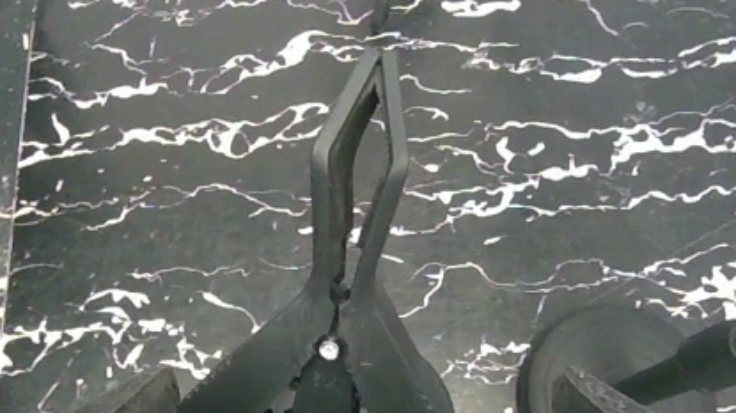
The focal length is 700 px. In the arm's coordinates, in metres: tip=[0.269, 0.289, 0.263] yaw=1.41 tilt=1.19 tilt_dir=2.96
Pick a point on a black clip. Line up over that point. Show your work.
Black clip: at (341, 339)
Spot straight below the gripper: (361, 384)
Offset right in the picture ≈ -0.004 m
Offset up in the picture ≈ 0.002 m
Picture right, in the arm's axes = (cos(yaw), sin(yaw)) = (cos(1.41), sin(1.41)) = (0.160, 0.987)
Picture up, in the arm's axes = (-sin(yaw), cos(yaw)) = (-0.987, 0.160)
Move = offset right × picture right + offset up × picture up = -0.004 × (0.160, 0.987) + 0.002 × (-0.987, 0.160) = (-0.003, -0.004) m
New position = tip + move = (0.269, 0.289) + (-0.003, -0.004) = (0.266, 0.285) m
Length of the move = √((-0.003)² + (-0.004)²) = 0.005 m
Already lined up (within 0.02 m)? 0.005 < 0.02, so yes
